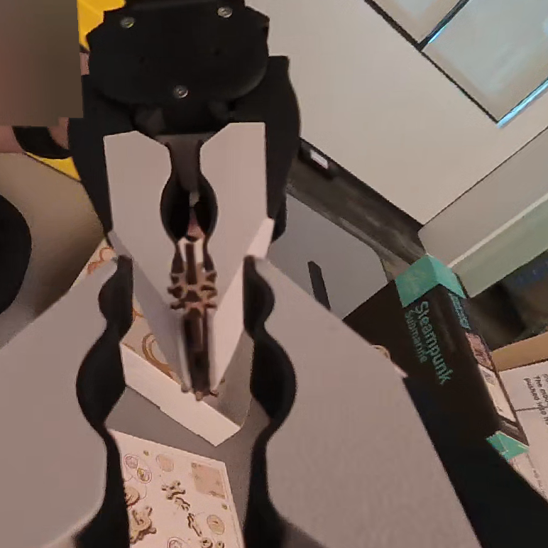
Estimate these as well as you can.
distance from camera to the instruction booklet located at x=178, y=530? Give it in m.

Approx. 0.365 m

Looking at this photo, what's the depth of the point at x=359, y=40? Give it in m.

Approx. 3.043 m

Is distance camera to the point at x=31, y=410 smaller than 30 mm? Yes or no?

No

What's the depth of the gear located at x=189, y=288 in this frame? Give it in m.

Approx. 0.175 m

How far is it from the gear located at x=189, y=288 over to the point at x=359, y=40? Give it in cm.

Approx. 312.2 cm

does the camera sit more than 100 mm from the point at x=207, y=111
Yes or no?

Yes

